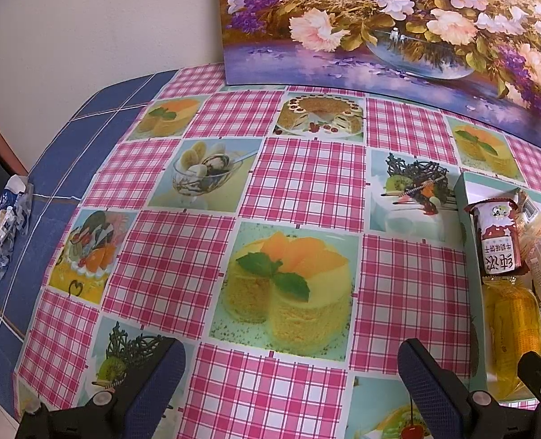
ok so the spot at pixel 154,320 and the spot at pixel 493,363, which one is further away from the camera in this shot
Measured from the camera, the farther of the spot at pixel 154,320 and the spot at pixel 493,363 is the spot at pixel 154,320.
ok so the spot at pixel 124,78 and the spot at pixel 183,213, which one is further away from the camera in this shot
Measured from the camera, the farther of the spot at pixel 124,78 and the spot at pixel 183,213 is the spot at pixel 124,78.
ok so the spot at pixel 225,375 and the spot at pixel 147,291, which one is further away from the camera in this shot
Measured from the camera, the farther of the spot at pixel 225,375 and the spot at pixel 147,291 is the spot at pixel 147,291.
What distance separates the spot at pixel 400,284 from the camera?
The camera is separated from the spot at pixel 400,284 by 8.5 in.
